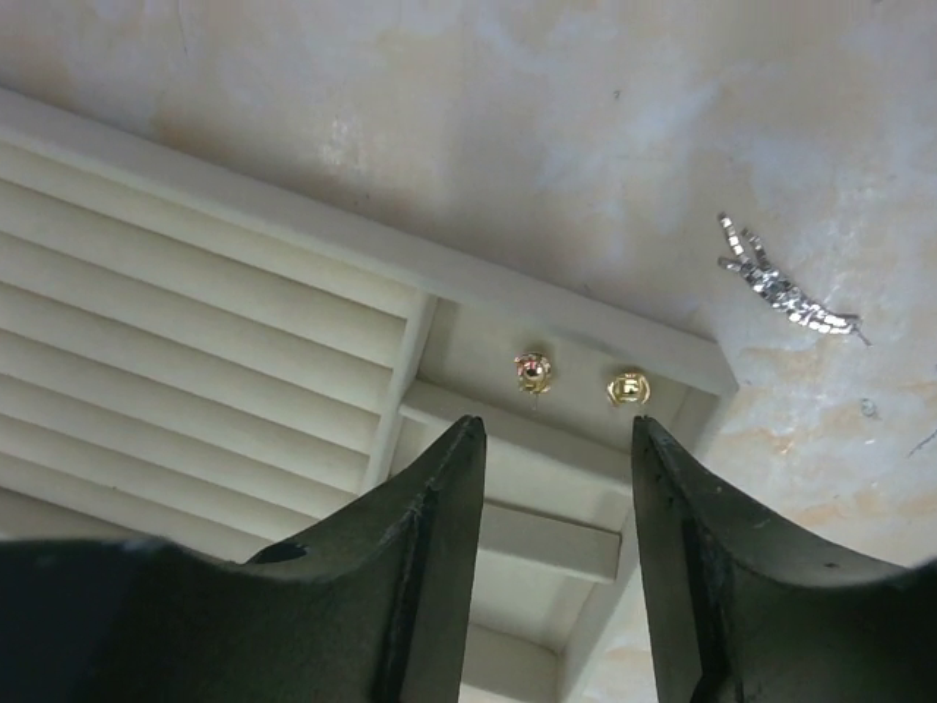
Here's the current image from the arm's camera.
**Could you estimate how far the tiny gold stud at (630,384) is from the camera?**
Around 18.4 cm.

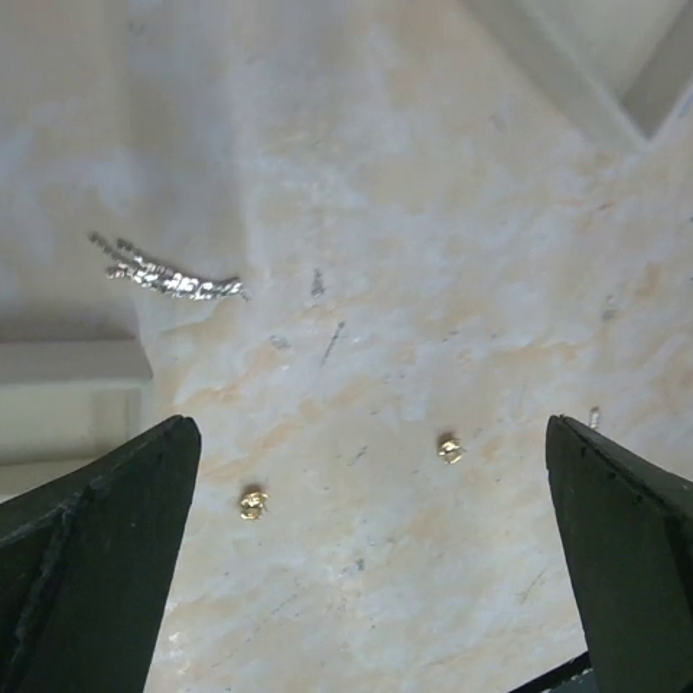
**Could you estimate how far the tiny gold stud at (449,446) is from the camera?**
Around 28.9 cm.

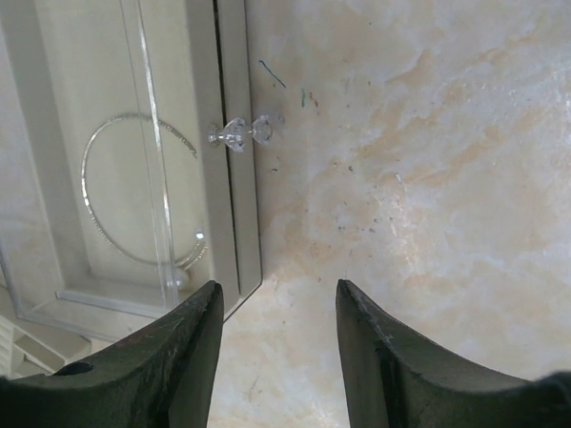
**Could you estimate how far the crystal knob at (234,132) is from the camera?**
Around 22.7 cm.

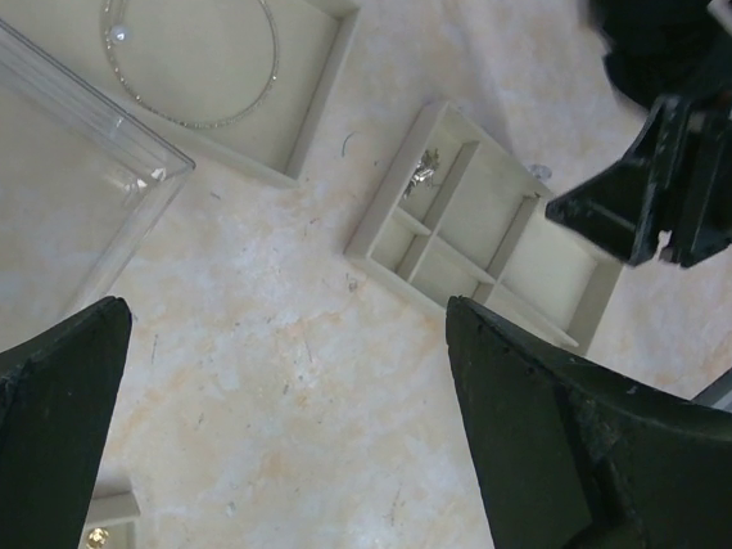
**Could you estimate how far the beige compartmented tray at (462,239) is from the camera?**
Around 43.9 cm.

